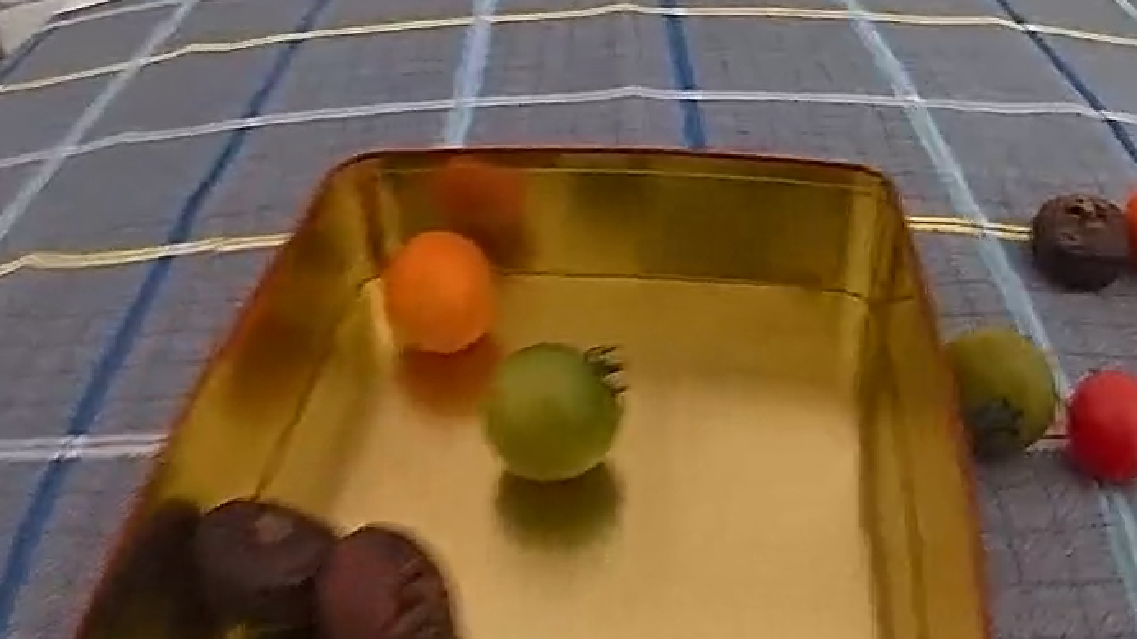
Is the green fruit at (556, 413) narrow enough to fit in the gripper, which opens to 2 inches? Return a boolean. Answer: true
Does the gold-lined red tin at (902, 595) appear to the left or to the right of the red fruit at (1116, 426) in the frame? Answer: left
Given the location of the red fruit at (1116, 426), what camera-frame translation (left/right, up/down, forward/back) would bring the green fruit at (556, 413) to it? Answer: 6 inches to the right; 0 inches down; 1 inch back
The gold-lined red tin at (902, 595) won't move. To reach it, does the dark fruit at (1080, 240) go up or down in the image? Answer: down
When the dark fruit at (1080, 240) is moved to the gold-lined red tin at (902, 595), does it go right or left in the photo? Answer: left
